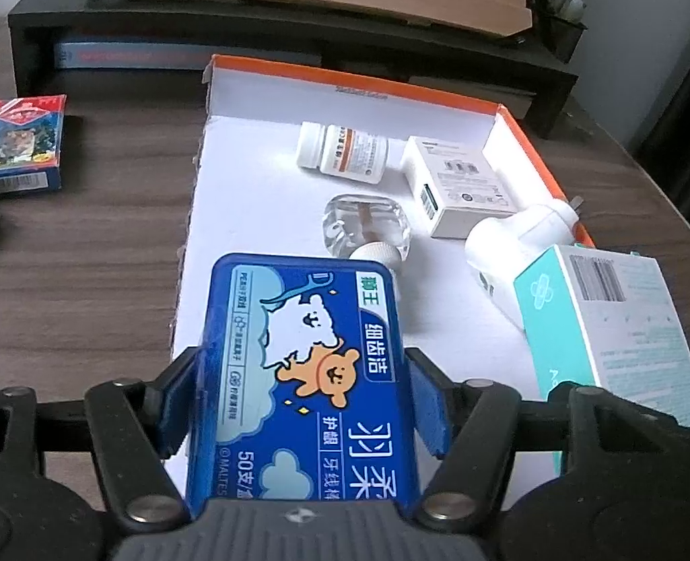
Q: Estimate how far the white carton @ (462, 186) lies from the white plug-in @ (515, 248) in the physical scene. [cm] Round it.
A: They're about 7 cm apart.
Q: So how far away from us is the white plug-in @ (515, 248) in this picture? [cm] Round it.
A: Estimated at 25 cm.
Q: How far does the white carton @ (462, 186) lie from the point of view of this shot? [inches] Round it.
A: Its depth is about 12 in.
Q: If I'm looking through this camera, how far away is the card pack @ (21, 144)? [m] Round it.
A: Depth: 0.25 m.
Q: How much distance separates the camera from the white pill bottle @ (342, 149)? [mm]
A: 301 mm or so.
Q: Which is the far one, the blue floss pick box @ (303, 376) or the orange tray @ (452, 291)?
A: the orange tray
